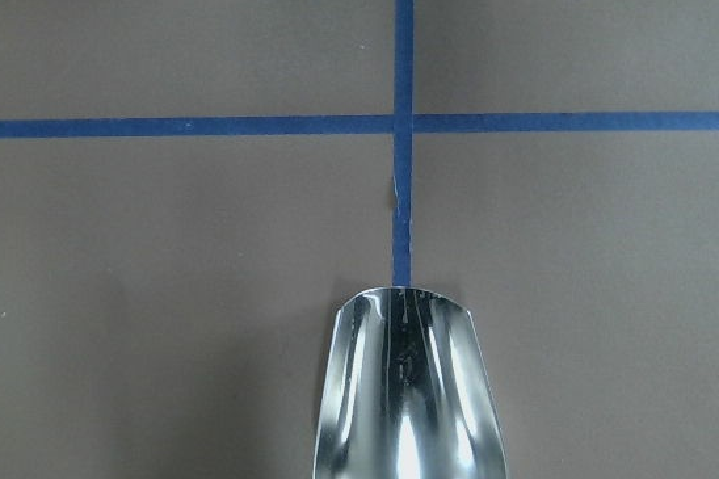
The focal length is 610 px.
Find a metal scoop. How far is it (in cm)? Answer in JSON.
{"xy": [408, 459], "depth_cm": 31.5}
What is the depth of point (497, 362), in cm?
33.5
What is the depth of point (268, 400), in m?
0.342
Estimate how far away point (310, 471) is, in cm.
34.2
